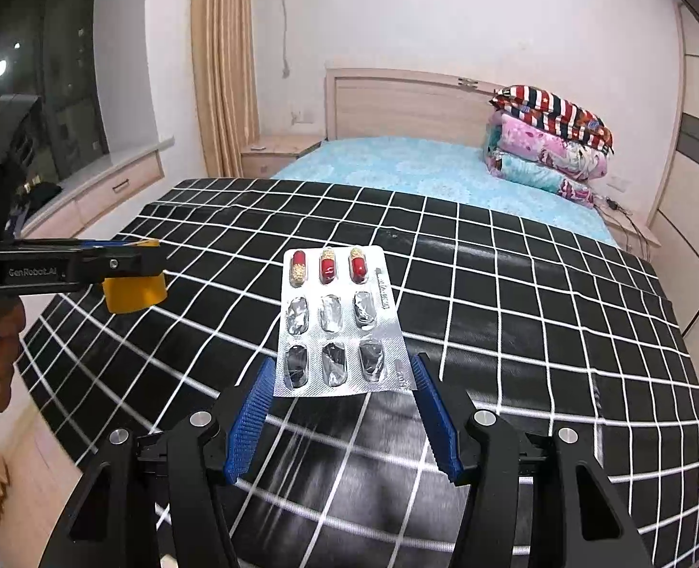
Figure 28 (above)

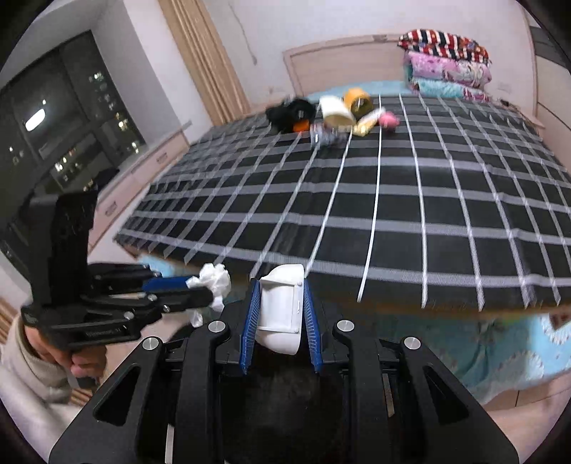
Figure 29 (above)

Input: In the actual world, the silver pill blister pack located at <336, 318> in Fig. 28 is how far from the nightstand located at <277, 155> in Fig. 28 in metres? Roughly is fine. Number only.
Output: 1.71
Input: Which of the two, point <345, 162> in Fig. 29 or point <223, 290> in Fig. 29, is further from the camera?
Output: point <345, 162> in Fig. 29
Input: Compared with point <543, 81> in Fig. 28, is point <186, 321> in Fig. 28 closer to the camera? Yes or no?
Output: yes
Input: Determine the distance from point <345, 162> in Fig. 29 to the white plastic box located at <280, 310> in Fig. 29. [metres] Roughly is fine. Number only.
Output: 0.21
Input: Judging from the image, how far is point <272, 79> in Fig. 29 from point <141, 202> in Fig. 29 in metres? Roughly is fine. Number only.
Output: 1.92
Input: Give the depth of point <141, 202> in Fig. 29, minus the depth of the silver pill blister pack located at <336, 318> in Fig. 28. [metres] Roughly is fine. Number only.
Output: 0.30
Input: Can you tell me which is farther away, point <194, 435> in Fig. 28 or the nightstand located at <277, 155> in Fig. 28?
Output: nightstand located at <277, 155> in Fig. 28
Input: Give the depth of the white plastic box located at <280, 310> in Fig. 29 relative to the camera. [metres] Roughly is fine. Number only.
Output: 0.11
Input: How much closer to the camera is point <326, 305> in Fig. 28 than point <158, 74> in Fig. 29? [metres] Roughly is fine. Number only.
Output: 0.98
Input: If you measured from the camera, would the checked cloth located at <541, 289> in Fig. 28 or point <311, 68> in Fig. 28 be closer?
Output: checked cloth located at <541, 289> in Fig. 28
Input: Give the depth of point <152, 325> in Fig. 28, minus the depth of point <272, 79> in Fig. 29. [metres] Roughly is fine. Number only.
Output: -1.47
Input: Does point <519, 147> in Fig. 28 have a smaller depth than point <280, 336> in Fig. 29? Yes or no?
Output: no
